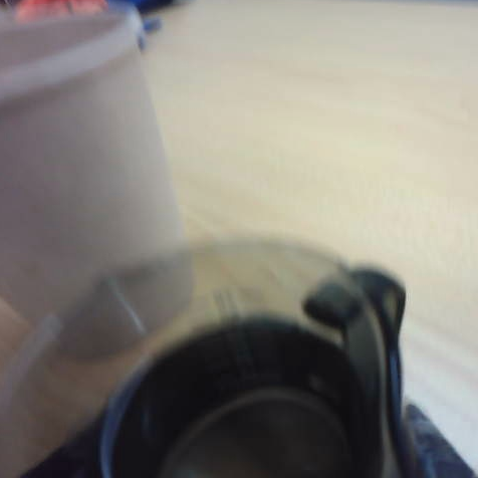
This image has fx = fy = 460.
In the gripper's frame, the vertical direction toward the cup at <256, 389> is down.
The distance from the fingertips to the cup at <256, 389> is 4.8 cm.
